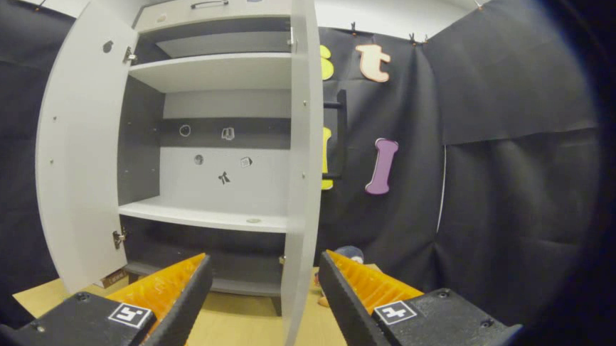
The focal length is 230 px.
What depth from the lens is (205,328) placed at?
1.439ft

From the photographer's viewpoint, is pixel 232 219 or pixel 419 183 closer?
pixel 232 219

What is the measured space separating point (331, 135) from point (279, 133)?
28.6 centimetres

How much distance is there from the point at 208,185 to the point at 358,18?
51.80 inches

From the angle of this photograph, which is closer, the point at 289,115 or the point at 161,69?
the point at 161,69

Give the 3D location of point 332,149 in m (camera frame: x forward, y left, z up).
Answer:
(0.974, -0.108, 0.113)

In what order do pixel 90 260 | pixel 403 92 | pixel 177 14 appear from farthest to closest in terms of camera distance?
pixel 403 92
pixel 177 14
pixel 90 260

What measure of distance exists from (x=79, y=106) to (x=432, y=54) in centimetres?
149.6

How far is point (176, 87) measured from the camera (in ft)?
2.04

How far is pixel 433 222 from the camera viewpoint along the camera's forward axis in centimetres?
103.2

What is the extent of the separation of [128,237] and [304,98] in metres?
0.67

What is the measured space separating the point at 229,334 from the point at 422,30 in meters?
1.89

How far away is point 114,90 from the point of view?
0.39m

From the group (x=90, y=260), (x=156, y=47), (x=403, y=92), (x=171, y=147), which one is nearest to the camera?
(x=90, y=260)

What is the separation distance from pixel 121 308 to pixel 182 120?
0.81m

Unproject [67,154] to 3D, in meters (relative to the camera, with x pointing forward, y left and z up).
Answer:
(0.266, 0.485, 0.042)

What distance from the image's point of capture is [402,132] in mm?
1011

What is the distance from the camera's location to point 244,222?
1.742ft

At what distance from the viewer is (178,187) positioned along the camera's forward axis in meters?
0.74

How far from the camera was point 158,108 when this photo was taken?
65.3 centimetres

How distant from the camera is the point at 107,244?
0.40 metres

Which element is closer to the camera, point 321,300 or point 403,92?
point 321,300

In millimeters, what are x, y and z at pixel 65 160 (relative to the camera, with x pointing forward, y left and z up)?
(261, 486, 27)
